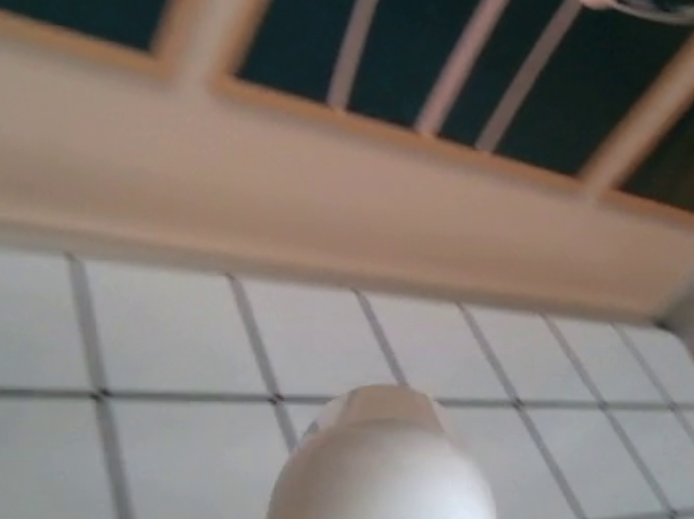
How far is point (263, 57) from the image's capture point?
448 mm

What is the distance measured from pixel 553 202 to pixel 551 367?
0.438 feet

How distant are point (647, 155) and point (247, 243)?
33.3 cm

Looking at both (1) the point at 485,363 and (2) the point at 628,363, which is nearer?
(1) the point at 485,363

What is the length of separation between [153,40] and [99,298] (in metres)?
0.141

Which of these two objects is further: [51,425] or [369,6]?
[369,6]

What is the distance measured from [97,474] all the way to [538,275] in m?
0.457

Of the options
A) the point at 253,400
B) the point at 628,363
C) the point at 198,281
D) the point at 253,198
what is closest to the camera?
the point at 253,400

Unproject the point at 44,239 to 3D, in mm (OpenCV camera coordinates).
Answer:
(-172, -10, 449)

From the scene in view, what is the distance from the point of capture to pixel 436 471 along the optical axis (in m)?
0.068

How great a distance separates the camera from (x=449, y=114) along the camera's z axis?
52.5cm

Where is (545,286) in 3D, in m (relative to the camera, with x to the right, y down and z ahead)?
(0.184, 0.026, 0.712)

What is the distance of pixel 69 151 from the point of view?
446 mm

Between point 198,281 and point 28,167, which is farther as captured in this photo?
point 198,281

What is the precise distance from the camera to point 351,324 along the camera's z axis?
527 millimetres

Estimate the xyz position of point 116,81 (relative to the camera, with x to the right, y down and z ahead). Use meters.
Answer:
(-0.122, -0.094, 0.427)

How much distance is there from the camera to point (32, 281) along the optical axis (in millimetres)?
418

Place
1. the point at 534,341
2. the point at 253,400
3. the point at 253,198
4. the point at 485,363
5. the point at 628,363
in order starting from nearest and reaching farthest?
the point at 253,400
the point at 253,198
the point at 485,363
the point at 534,341
the point at 628,363

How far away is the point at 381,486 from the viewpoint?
6.6 cm

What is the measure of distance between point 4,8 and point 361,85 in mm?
199

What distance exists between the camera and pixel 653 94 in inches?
22.85

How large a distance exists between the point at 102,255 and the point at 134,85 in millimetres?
100

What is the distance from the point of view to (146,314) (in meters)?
0.440
